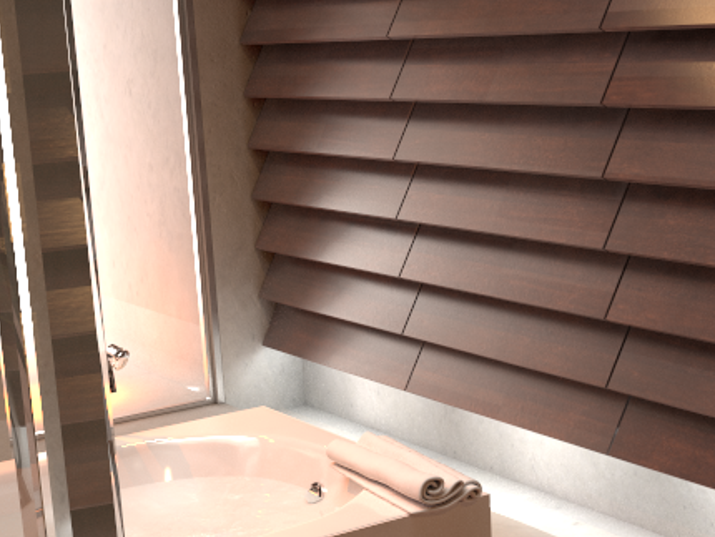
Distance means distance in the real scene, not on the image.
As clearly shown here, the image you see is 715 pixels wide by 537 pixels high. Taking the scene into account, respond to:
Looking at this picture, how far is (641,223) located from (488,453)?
123 cm

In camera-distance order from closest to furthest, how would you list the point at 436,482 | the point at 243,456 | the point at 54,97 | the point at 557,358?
the point at 54,97, the point at 436,482, the point at 243,456, the point at 557,358

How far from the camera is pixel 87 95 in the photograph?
5.21 m

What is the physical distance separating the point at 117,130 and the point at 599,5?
6.76 ft

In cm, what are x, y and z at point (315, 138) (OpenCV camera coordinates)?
(-15, -45, 515)

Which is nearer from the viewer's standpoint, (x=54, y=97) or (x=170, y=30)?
(x=54, y=97)

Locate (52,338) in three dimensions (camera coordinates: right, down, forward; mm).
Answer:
(-69, 16, 331)

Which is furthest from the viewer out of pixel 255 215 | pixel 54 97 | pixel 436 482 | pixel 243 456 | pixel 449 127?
pixel 255 215

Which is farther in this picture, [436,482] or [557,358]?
[557,358]

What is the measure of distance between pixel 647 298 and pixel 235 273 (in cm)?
210

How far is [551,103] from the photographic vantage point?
404 centimetres

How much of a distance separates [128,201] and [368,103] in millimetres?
989

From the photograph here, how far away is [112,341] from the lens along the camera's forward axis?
17.6 ft

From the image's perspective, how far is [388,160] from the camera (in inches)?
187

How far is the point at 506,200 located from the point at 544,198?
0.16m

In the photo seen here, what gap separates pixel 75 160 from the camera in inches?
13.0

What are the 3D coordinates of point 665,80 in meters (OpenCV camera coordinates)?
(0.76, -0.46, 3.70)

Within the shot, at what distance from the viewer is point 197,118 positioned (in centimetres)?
542

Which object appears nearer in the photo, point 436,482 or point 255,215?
point 436,482

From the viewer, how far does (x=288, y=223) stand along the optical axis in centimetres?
546

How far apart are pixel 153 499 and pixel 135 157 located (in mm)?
2385

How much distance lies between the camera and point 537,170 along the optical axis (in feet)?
13.5

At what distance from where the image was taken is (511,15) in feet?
13.6
